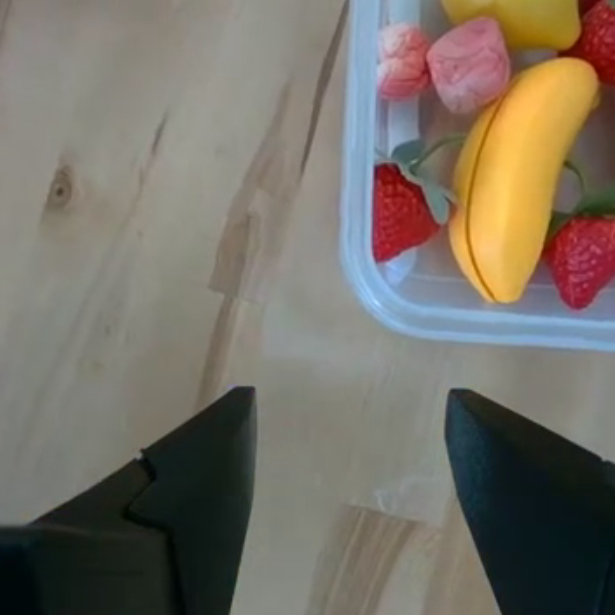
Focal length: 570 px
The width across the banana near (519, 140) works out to 3.6 cm.
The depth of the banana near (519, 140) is 19.4 cm.
